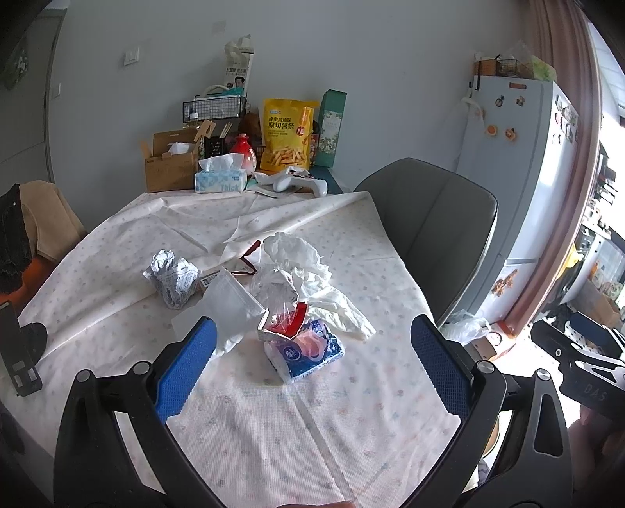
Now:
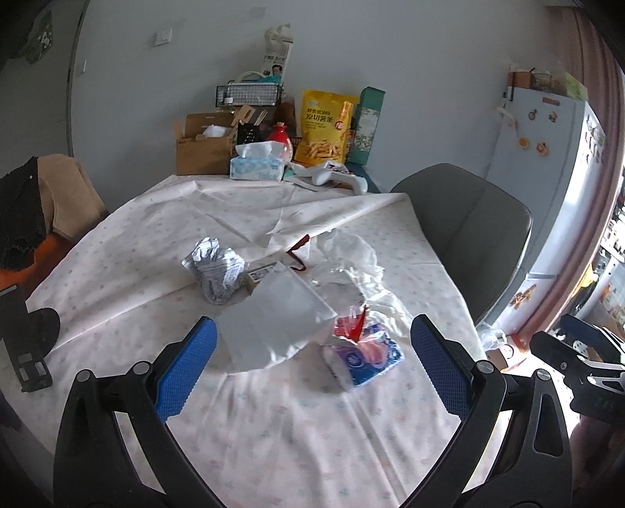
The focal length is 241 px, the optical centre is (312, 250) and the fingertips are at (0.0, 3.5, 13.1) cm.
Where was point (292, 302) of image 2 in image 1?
[229, 302]
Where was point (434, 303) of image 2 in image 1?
[386, 296]
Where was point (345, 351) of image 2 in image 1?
[283, 345]
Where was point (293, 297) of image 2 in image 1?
[230, 297]
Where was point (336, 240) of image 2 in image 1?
[280, 244]
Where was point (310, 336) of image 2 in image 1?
[244, 332]
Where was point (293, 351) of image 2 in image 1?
[230, 345]
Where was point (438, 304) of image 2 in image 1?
[390, 297]
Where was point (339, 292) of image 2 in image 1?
[278, 291]
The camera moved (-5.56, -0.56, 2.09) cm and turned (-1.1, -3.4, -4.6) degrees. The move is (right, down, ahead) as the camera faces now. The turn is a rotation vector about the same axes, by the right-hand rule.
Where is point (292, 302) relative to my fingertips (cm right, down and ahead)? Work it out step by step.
Match in image 1: (229, 302)
Lens distortion: too large to triangulate
Estimated depth ≈ 21.3 cm
Right of the camera = (x − centre x) × depth / focal length = (292 − 312) × 21.3 / 241 = -1.8 cm
Down from the camera = (y − centre y) × depth / focal length = (302 − 250) × 21.3 / 241 = 4.6 cm
Offset = (right, down, depth) − fingertips = (-1.8, 4.6, 21.3) − (0.0, 3.5, 13.1) = (-1.8, 1.1, 8.2) cm
If I closed now, would that point be between the fingertips? no
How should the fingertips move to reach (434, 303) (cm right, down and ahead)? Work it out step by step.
Match in image 1: (386, 296)
Lens distortion: too large to triangulate
Estimated depth ≈ 31.9 cm
Right of the camera ≈ 18.2 cm
Down from the camera ≈ 7.8 cm
Offset = (right, down, depth) − fingertips = (18.2, 7.8, 31.9) − (0.0, 3.5, 13.1) = (18.2, 4.3, 18.8) cm
If I closed now, would that point be between the fingertips? no
